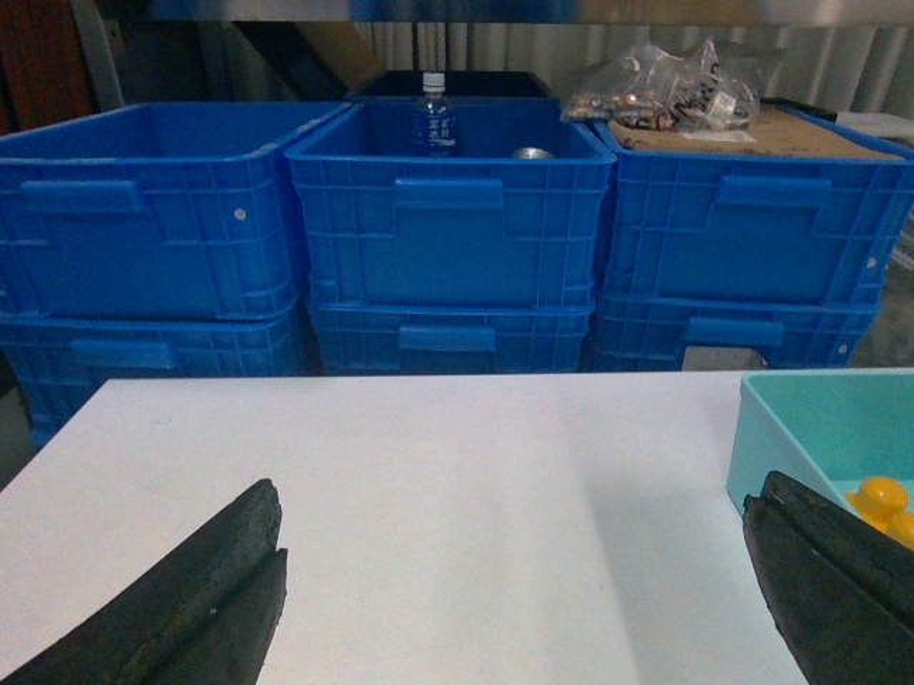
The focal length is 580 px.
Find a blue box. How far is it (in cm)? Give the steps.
Pixel: (480, 227)
Edge pixels: (303, 204), (600, 204)
Apparent size = 600 − 303 = 297 px
True size ≈ 29.0 cm
Depth = focal length × true size / apparent size = 580 × 29.0 / 297 = 56.6 cm
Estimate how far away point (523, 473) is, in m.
0.472
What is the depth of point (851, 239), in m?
0.604
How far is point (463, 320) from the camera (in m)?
0.621
